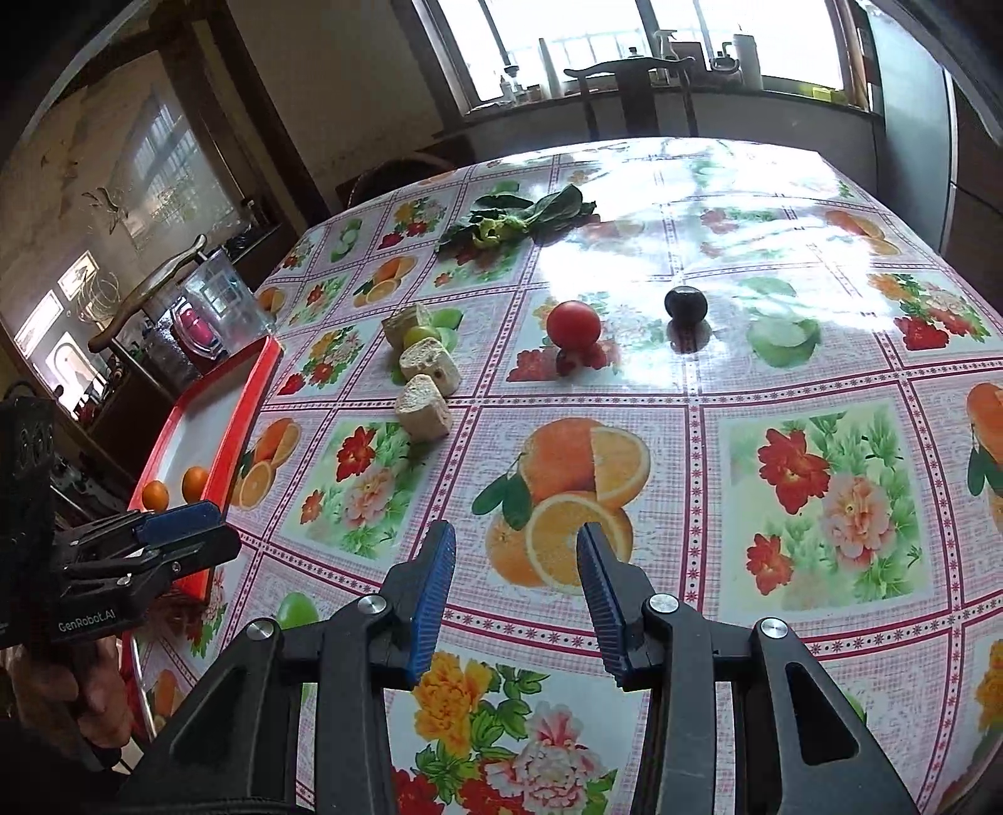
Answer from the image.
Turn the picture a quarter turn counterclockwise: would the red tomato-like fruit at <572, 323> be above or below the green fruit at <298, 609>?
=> Above
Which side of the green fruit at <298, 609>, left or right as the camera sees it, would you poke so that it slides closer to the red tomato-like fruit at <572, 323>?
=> Left
